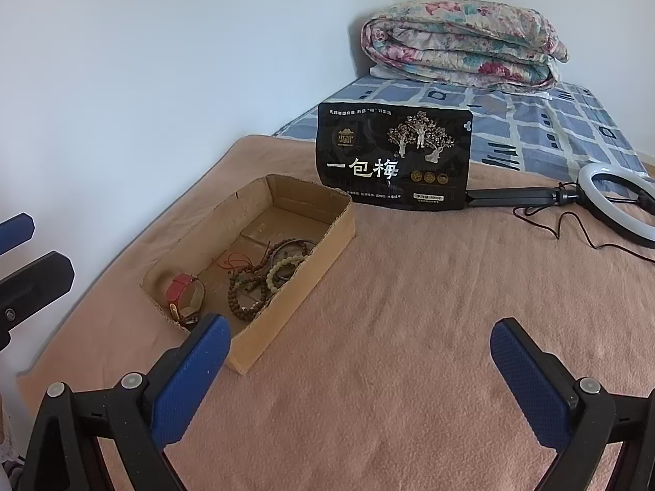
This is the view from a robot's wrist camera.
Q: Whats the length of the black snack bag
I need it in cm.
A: I'd guess 23.1 cm.
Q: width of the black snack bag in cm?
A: Around 15.6 cm, I'd say.
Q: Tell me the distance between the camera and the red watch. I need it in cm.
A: Estimated at 31.3 cm.
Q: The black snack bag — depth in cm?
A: That's 46.3 cm.
